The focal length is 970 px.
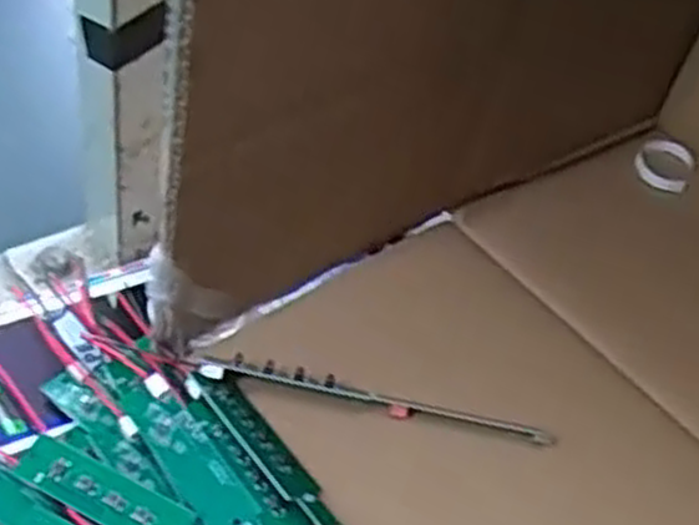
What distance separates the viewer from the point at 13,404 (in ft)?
1.24

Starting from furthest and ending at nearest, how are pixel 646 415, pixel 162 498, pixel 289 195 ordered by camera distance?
1. pixel 646 415
2. pixel 289 195
3. pixel 162 498

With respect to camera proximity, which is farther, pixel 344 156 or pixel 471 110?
pixel 471 110

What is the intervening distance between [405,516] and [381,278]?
129 mm

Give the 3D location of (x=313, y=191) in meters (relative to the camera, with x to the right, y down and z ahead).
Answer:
(-0.015, -0.029, 0.401)

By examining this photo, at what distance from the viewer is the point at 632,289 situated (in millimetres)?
481

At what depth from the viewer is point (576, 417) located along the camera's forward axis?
0.42 metres

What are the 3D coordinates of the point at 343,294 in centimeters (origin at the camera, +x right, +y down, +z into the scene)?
(-0.3, 1.5, 44.3)

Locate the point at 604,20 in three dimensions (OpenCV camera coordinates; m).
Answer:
(0.124, -0.118, 0.486)

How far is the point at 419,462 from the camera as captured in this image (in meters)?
0.38

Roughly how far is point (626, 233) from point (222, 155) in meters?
0.26

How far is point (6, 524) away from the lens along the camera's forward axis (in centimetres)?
33.5

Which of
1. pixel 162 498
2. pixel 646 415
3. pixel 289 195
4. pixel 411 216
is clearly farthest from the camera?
pixel 411 216

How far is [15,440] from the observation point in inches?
14.46

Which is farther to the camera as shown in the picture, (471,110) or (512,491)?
(471,110)

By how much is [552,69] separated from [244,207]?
7.59 inches

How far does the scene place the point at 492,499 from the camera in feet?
1.23

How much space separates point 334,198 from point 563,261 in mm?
134

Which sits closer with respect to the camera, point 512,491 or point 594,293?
point 512,491

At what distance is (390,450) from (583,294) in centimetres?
14.5

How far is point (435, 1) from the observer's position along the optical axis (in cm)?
36.4

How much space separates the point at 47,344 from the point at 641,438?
0.25 meters

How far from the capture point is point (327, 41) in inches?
13.15
